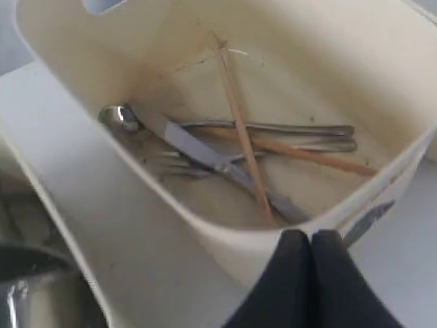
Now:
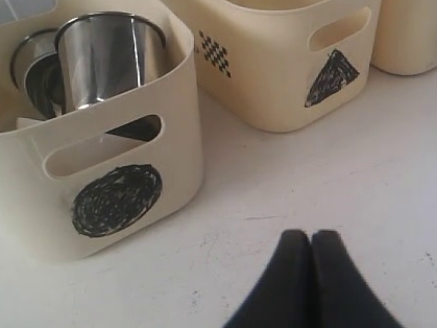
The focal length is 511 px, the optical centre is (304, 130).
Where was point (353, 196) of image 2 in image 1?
out of view
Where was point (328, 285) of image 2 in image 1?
on the gripper
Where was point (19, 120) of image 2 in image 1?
out of view
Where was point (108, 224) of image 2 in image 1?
out of view
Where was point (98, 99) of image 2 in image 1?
out of view
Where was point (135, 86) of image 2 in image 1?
out of view
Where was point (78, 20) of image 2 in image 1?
out of view
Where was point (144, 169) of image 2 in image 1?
out of view
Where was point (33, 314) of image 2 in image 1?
out of view
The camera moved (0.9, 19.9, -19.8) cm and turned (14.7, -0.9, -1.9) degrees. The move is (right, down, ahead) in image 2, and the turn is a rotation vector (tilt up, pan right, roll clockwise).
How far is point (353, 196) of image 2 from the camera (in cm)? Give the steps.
Same point in image 1: out of view, so can't triangulate
Depth ≈ 46.2 cm
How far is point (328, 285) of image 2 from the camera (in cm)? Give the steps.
Same point in image 1: it moves with the camera, so can't triangulate
Depth ≈ 9.0 cm
